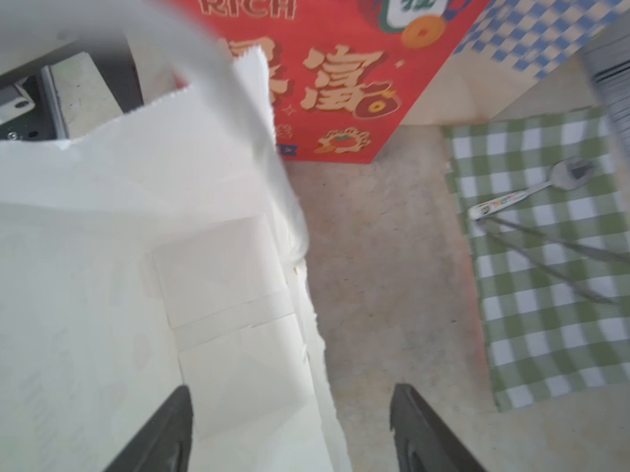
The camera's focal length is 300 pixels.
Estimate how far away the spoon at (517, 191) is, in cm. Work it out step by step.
True span ≈ 16.5 cm
Opposite edges: (472, 206), (593, 166)
Apparent span = √((593 − 472)² + (206 − 166)²) = 127 px
Distance from the camera = focal length × true span / apparent span = 300 × 16.5 / 127 = 39.0 cm
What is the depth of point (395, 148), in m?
0.39
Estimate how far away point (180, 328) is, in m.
0.34
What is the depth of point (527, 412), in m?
0.35
